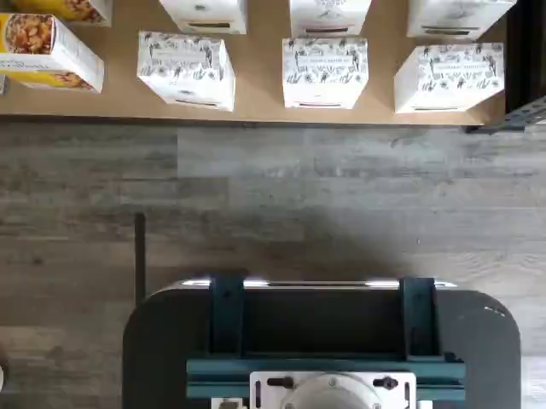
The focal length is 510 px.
**What distance is point (415, 69) from the camera at in mm? Return JSON.**
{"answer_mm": 755}

**what depth is point (61, 245) at
Give it in mm. Return JSON.**
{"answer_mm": 1005}

**In this picture, how far from the camera is point (44, 392) in mm? Return JSON.**
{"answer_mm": 1004}

**dist point (44, 392) to point (503, 244) in mm? Return JSON.**
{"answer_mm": 925}

